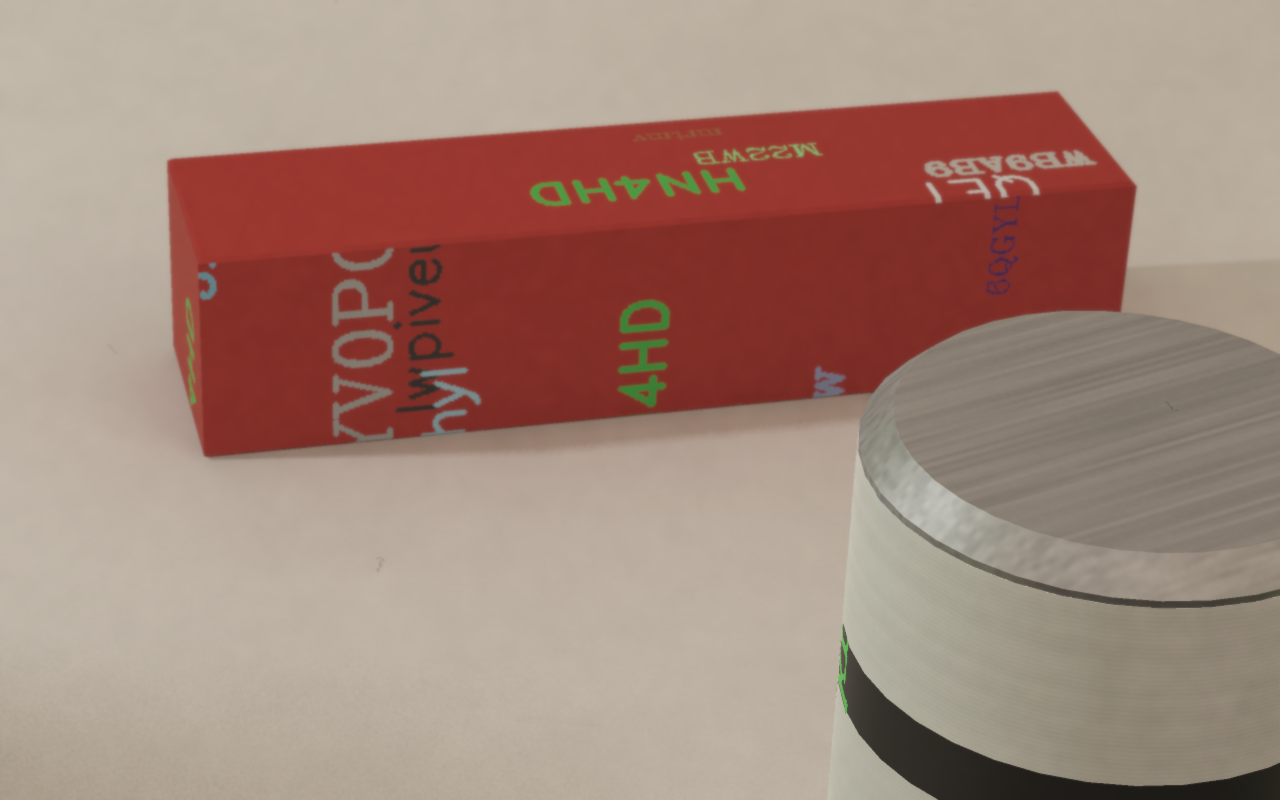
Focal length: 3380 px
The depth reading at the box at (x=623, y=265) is 0.633 m.
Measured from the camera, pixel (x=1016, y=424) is 0.414 m away.
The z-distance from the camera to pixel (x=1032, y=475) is 0.404 m.
